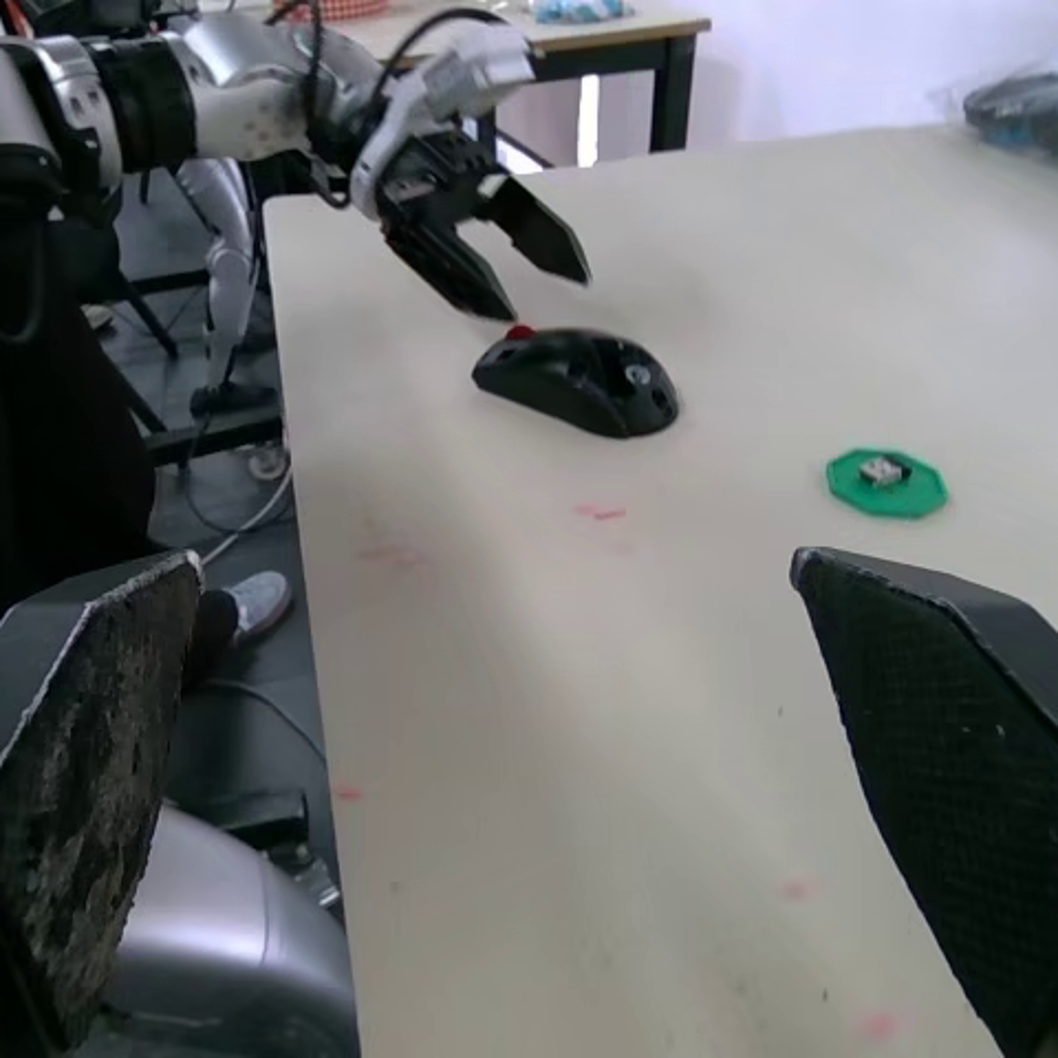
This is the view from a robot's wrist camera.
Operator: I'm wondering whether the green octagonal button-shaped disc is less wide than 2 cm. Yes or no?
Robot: no
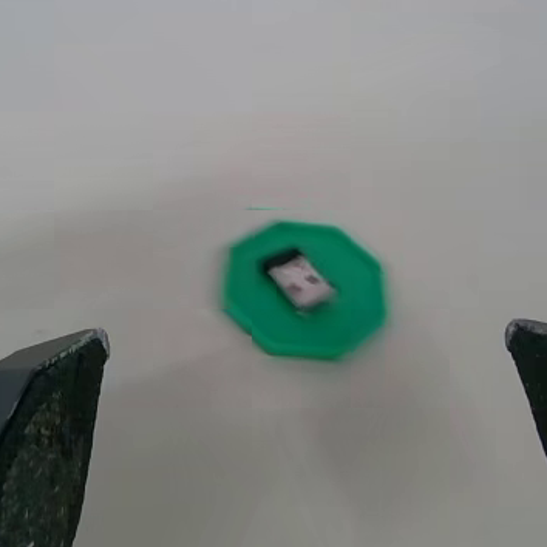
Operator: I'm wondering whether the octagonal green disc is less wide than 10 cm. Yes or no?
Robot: yes
